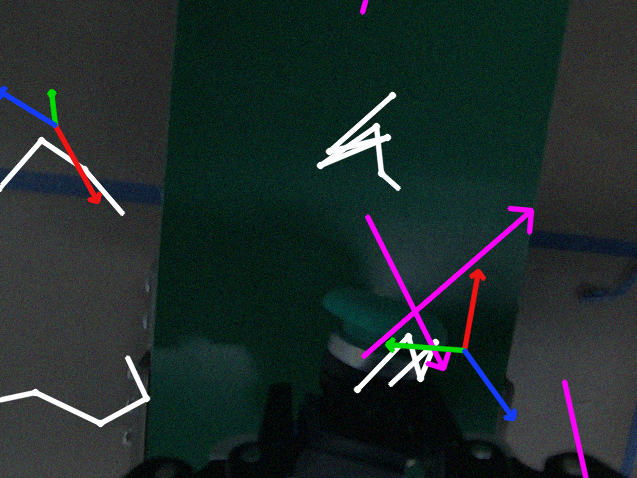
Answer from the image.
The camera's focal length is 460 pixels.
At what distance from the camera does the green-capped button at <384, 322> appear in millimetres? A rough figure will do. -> I'd estimate 150 millimetres.
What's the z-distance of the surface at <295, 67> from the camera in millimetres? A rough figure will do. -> I'd estimate 167 millimetres.
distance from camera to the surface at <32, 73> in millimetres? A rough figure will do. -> Somewhere near 220 millimetres.
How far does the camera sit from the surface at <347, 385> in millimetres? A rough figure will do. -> Around 150 millimetres.
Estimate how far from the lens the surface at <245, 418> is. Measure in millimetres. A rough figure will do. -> Estimated at 185 millimetres.
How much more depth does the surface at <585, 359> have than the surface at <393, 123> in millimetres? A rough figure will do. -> Estimated 119 millimetres.
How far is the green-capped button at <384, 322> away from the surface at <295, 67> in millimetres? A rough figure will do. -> Estimated: 96 millimetres.
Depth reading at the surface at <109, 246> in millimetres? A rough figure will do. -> 238 millimetres, roughly.
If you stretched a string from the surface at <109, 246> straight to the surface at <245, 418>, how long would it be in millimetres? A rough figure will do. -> roughly 117 millimetres
